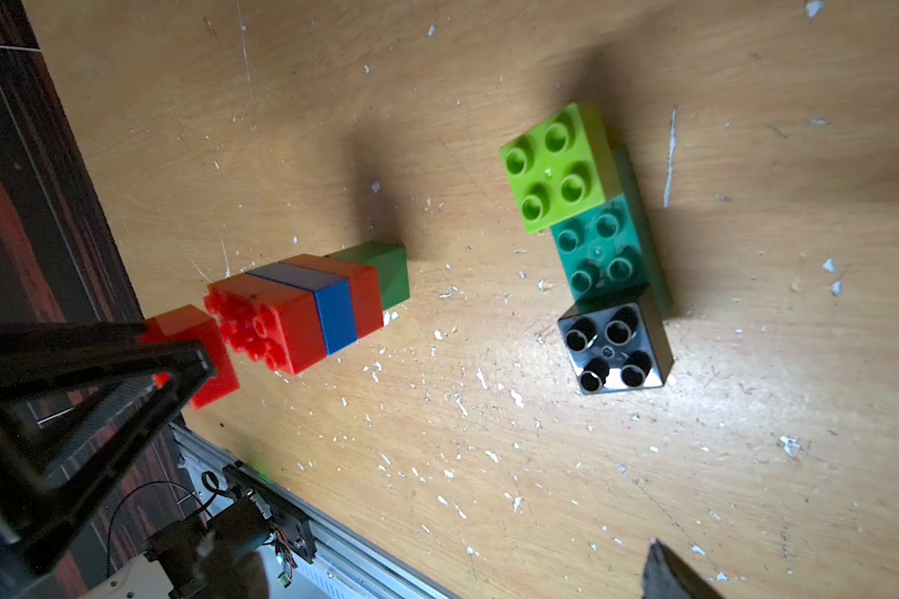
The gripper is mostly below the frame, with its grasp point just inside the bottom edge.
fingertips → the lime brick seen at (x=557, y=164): 120 mm
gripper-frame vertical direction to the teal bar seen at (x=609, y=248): up
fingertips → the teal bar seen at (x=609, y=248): 120 mm
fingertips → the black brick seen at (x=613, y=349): 94 mm
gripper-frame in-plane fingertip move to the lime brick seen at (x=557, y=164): right: 37 mm, up: 73 mm
